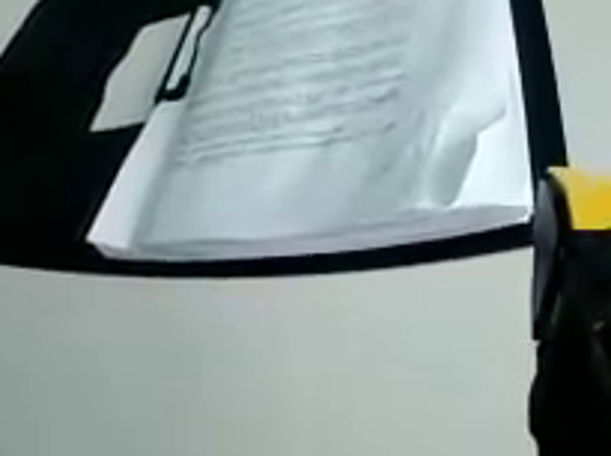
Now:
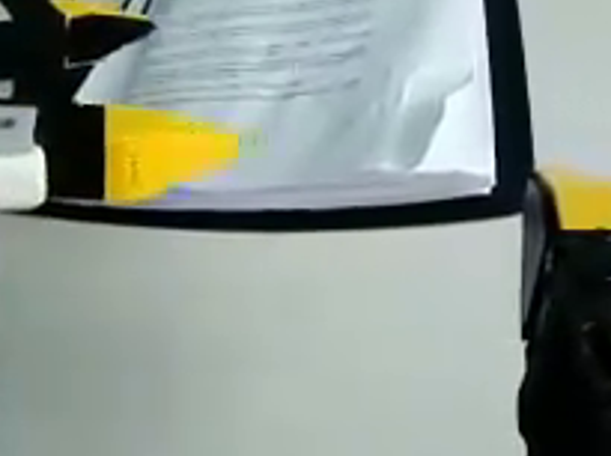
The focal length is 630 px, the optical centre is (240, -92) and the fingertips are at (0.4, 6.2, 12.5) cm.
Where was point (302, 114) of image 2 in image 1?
[343, 159]
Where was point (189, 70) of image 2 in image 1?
[234, 124]
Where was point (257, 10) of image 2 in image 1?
[297, 61]
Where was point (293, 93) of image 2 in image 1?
[334, 140]
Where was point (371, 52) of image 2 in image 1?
[405, 94]
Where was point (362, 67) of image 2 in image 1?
[397, 109]
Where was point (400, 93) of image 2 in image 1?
[435, 133]
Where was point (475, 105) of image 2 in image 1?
[508, 139]
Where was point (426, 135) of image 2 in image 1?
[460, 172]
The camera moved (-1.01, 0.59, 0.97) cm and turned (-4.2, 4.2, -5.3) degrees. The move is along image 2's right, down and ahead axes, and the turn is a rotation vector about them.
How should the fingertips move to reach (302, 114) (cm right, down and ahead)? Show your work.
Match in image 1: (343, 159)
Lens distortion: too large to triangulate
Depth by eye ≈ 25.3 cm
Right of the camera ≈ 2.6 cm
Down from the camera ≈ 8.6 cm
From the fingertips = (right, down, depth) - fingertips = (2.6, 8.6, 25.3) - (0.4, 6.2, 12.5) = (2.2, 2.4, 12.8) cm
Between the fingers? no
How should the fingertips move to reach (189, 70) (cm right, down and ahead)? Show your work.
Match in image 1: (234, 124)
Lens distortion: small
Without the rotation = (234, 124) rotated by (4.2, -4.2, 5.3) degrees = (171, 71)
Parallax in x = 171 - 189 = -18 px
Pixels from centre = 171 - 240 = -69 px
Depth = (focal length * move right - pixels from centre * move ahead) / parallax = (630 * (-1.01) - (-69) * 0.97) / (-18) = (-636.3 - (-66.93)) / (-18) = -569.37 / (-18) = 31.6 cm
Right of the camera ≈ -2.6 cm
Down from the camera ≈ 8.3 cm
From the fingertips = (right, down, depth) - fingertips = (-2.6, 8.3, 31.6) - (0.4, 6.2, 12.5) = (-3.0, 2.1, 19.1) cm
Between the fingers? no
